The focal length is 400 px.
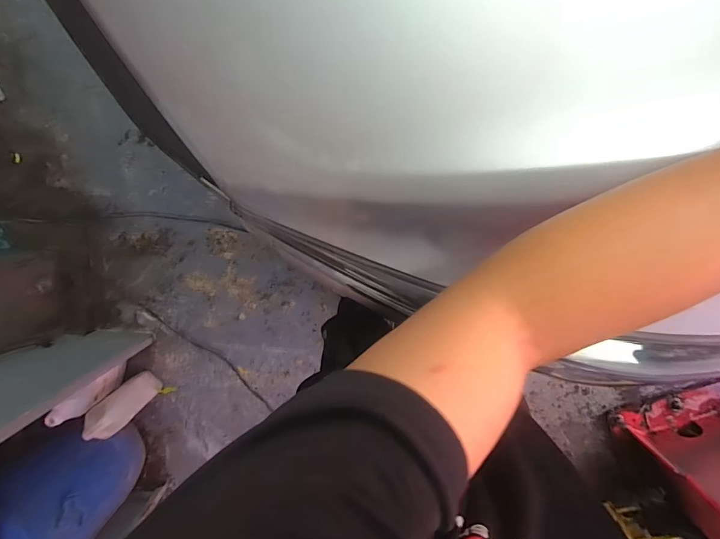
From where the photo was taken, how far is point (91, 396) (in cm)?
124.9

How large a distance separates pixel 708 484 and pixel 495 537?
1402 millimetres

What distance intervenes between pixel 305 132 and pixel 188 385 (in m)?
1.35

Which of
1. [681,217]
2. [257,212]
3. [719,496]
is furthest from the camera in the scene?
[719,496]

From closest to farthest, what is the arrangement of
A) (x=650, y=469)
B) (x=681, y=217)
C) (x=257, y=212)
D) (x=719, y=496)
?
(x=681, y=217), (x=257, y=212), (x=719, y=496), (x=650, y=469)

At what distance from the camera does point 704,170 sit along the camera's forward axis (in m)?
0.19

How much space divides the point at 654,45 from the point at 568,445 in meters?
1.31

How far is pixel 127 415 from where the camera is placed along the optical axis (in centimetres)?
124.9

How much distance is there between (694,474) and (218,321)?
155.6 cm

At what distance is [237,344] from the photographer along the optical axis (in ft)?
4.55

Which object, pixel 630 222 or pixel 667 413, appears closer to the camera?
pixel 630 222

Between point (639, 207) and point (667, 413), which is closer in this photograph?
point (639, 207)

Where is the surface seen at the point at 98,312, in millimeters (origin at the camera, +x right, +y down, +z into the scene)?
(-919, 150, 1373)

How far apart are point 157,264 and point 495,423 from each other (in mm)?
1392

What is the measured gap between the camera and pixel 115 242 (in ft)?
4.37

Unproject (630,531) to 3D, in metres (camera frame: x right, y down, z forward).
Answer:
(0.863, 0.841, 1.263)

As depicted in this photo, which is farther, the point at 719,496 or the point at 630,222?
the point at 719,496

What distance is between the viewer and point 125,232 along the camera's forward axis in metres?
1.33

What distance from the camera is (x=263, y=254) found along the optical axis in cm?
133.2

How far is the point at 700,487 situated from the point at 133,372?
184.2 cm

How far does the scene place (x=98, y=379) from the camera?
124.1 cm

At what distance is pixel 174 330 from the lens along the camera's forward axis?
1.39 meters

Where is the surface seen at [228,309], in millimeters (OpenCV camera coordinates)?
(-462, 139, 1372)
